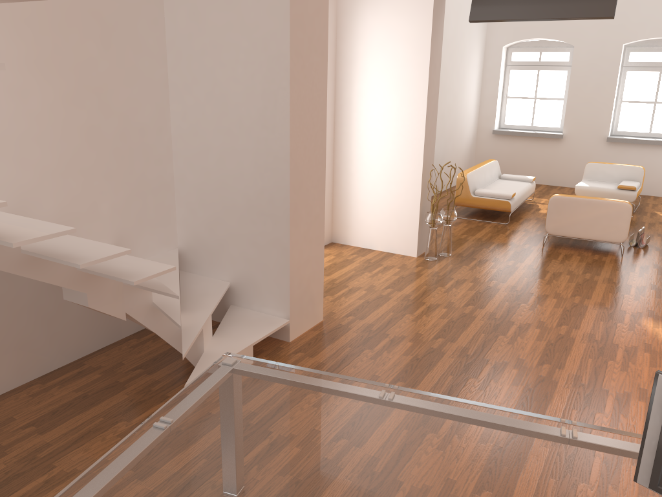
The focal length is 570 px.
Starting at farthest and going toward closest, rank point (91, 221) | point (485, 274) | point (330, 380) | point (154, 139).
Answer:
point (485, 274) > point (154, 139) > point (91, 221) > point (330, 380)

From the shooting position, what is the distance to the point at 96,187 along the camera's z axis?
399cm

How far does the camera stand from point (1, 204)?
2288 millimetres

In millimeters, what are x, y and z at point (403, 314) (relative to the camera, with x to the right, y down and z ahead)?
(626, 575, 4975)

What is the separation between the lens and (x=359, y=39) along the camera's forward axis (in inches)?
248

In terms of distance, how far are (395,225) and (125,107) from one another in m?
3.44

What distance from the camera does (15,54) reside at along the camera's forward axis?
335 cm

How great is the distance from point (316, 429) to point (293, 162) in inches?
93.3

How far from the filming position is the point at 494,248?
6.98 meters

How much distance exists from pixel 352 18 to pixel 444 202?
4.07m

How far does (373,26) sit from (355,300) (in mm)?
3016

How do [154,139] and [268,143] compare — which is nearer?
[268,143]

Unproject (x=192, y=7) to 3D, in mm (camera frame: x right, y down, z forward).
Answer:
(-996, -1730, 4120)

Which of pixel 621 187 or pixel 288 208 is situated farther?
pixel 621 187

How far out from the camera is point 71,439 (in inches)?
126

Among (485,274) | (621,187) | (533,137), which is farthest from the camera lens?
(533,137)

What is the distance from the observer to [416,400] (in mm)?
2258

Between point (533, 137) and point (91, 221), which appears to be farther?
point (533, 137)

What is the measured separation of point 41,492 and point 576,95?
1073 centimetres

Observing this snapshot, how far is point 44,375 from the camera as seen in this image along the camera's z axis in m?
3.86

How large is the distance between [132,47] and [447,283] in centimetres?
356

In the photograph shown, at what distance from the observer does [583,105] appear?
10.7 meters

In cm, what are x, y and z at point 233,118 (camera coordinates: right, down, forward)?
(-71, -95, 417)
